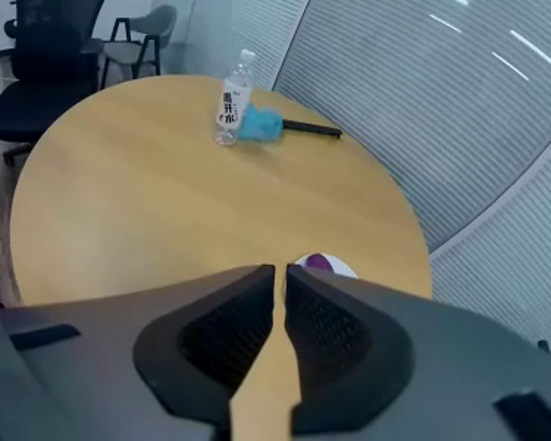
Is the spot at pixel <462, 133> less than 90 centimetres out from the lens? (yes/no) Yes.
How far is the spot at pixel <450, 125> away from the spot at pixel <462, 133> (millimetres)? About 49 millimetres.
